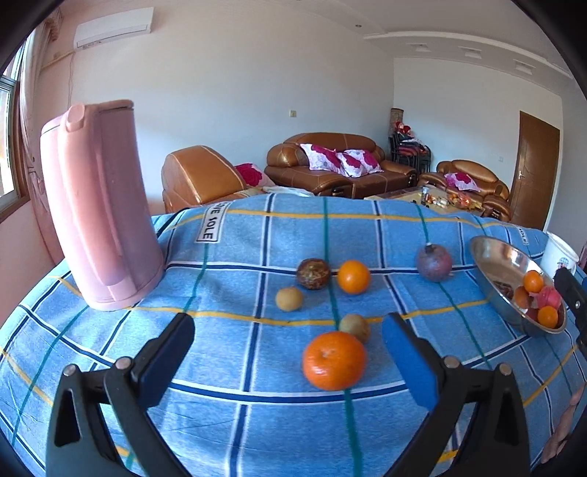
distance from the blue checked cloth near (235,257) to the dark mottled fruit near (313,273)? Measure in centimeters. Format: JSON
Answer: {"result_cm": 10.0}
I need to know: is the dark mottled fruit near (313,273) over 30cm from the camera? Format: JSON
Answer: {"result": false}
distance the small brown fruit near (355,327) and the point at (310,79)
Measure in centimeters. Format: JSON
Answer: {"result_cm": 316.9}
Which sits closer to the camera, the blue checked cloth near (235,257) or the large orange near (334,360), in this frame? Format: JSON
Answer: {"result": "large orange"}
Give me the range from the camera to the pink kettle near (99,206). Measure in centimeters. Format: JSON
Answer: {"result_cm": 12.2}
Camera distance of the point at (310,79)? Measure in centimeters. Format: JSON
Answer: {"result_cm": 232.3}
